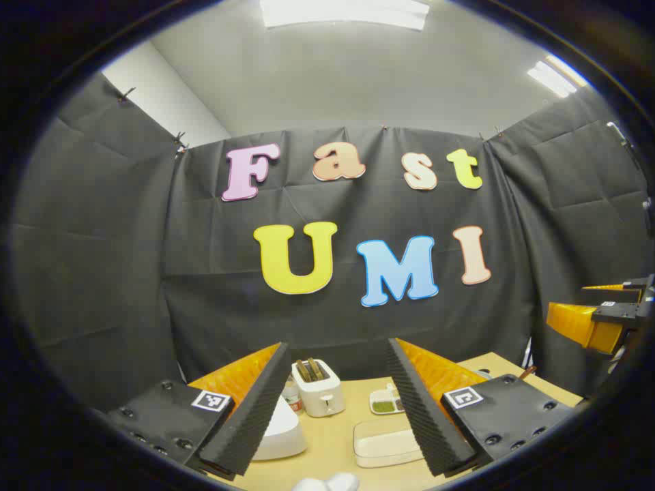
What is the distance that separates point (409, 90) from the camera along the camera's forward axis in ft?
5.397

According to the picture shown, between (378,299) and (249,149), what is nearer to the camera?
(378,299)

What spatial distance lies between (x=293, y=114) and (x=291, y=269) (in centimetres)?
233.7

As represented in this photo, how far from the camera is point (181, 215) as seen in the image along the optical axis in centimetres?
91.6

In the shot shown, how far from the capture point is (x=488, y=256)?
88.3 cm

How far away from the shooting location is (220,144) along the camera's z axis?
0.978 meters

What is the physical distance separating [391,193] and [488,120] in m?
2.440

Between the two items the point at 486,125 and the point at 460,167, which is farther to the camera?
the point at 486,125

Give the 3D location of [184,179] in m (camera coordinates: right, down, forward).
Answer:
(-0.777, -0.403, 0.944)

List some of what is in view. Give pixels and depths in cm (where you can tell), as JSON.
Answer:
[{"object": "white rice cooker", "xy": [277, 433]}, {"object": "toaster", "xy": [318, 387], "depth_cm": 51.3}, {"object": "counter", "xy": [335, 443]}]

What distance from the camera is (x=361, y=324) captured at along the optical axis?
2.818ft

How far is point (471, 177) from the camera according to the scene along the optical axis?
95.8 centimetres

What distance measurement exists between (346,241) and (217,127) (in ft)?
8.550

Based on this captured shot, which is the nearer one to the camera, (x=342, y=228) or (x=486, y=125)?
(x=342, y=228)

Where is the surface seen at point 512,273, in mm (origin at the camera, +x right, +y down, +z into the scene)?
(954, 161, 820)

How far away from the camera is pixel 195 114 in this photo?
1668 millimetres

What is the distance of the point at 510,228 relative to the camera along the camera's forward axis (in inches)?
33.40

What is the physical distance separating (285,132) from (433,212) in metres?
0.879
